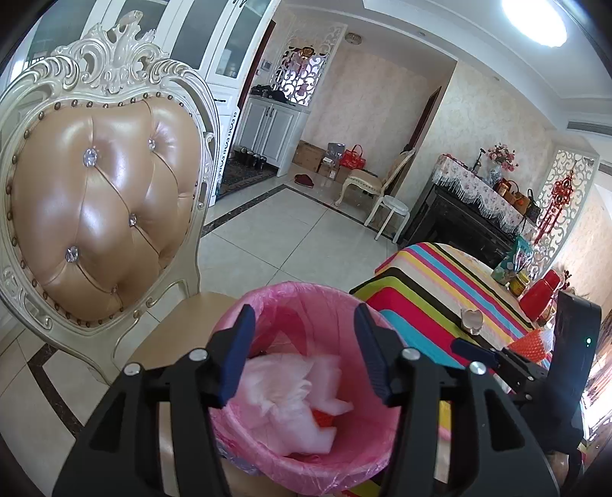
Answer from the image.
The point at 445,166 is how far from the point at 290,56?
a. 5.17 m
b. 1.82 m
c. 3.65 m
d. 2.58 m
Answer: d.
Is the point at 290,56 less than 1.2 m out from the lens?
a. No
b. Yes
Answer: a.
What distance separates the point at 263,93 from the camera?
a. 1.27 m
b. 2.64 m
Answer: b.
